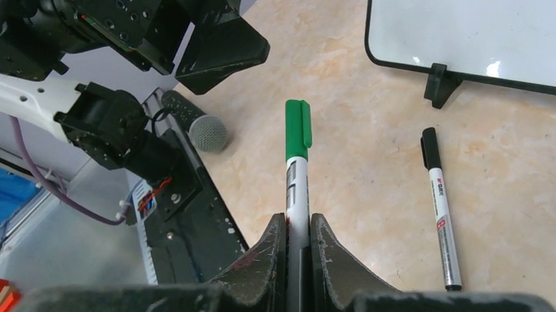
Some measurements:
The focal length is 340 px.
Any idea how wide the green cap is? A rough figure will do.

12 mm.

How far off is the marker at (428, 141) from the whiteboard at (549, 36)? A rough figure will do.

108 mm.

Depth reading at the whiteboard? A rough figure will do.

228 mm.

If I'm looking through this camera, how far away is the marker at (428, 141)? A rough figure will do.

283 mm.

